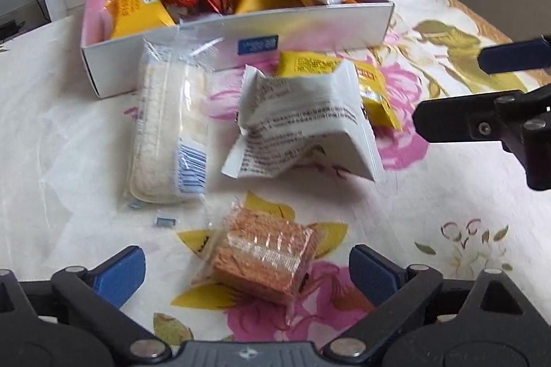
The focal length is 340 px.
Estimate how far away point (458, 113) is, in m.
0.12
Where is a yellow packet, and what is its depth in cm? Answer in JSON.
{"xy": [293, 63], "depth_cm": 22.7}
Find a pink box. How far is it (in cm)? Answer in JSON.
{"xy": [336, 28], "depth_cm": 25.2}
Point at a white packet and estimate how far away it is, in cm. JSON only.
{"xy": [286, 118], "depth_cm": 17.5}
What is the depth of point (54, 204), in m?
0.18
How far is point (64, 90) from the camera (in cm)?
24.1
